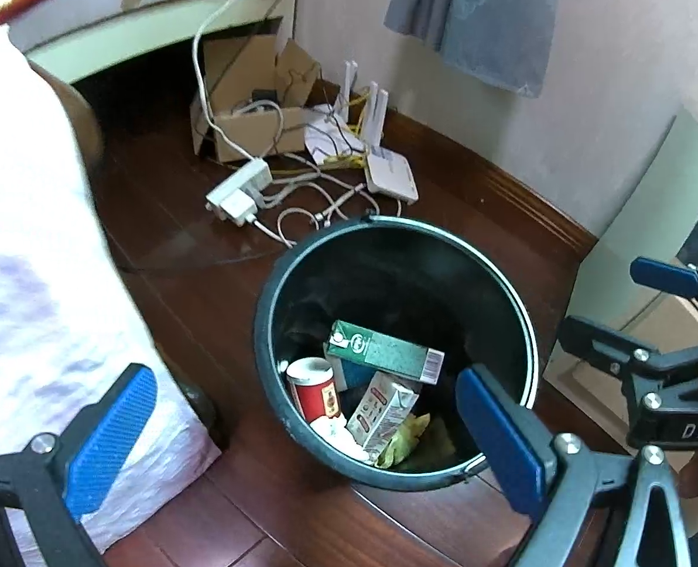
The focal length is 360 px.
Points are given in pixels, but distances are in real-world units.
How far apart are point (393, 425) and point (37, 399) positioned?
0.359 meters

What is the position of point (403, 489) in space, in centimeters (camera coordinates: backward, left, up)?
(-20.6, -3.9, -13.5)

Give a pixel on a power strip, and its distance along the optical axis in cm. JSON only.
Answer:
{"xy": [240, 192], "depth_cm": 60.1}

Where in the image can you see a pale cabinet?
[652, 229]

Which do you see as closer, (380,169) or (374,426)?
(374,426)

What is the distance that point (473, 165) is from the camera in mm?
778

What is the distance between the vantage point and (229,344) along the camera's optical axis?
496 millimetres

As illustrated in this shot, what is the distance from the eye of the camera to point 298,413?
0.735 ft

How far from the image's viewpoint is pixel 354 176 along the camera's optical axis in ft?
2.450

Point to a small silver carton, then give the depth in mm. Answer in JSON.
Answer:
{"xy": [381, 412], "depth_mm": 386}

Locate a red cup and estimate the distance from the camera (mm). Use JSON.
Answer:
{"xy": [316, 389], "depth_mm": 384}

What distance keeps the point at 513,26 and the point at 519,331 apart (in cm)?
44.0

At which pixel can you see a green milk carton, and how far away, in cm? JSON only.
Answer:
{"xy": [386, 351], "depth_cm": 38.9}

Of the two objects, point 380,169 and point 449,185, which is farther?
point 449,185

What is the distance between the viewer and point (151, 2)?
444 millimetres

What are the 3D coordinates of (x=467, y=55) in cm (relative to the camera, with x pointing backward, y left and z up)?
(-46.5, -20.2, 35.6)

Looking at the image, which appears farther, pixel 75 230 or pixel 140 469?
pixel 140 469

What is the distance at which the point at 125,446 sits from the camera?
80 mm

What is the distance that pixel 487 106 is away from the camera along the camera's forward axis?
2.214 feet

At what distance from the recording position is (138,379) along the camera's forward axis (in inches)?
3.61

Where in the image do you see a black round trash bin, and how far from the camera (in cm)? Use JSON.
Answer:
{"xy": [517, 316], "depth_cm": 30.4}

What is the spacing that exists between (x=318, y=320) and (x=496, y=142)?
1.973ft

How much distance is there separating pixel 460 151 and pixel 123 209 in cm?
75.8
